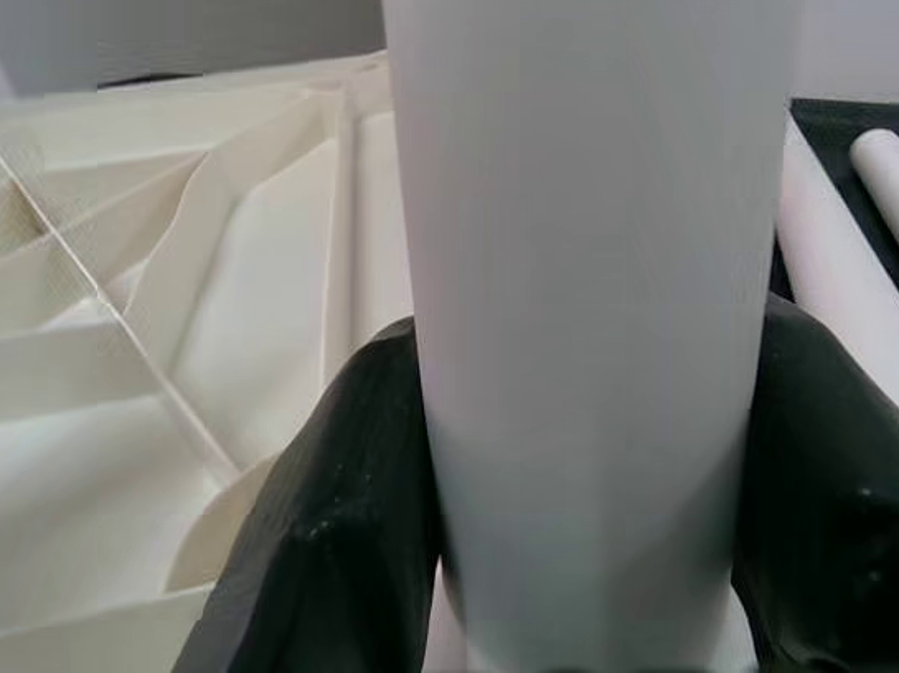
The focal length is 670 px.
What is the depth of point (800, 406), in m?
0.061
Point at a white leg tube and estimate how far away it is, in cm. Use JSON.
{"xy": [591, 33], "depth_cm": 5.2}
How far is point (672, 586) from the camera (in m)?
0.068
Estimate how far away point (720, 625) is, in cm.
7.4
